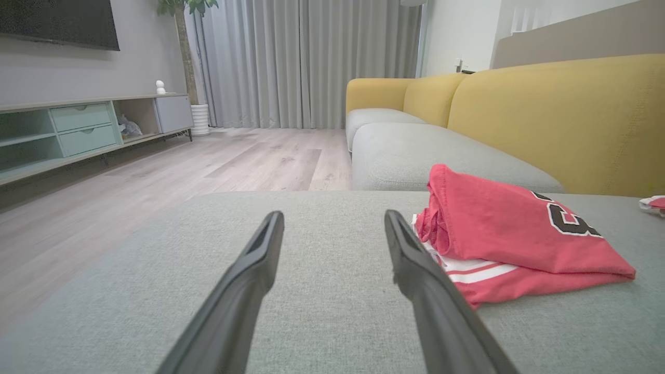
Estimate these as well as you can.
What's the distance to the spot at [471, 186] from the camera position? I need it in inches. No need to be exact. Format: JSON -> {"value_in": 11}
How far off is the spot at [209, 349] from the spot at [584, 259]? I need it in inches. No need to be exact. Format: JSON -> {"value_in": 14}
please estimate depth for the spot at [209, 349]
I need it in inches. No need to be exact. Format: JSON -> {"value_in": 2}
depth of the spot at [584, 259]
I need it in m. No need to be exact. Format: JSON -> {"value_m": 0.25}
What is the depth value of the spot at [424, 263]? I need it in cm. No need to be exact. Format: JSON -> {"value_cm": 8}
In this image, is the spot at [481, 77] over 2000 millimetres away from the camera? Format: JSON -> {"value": false}
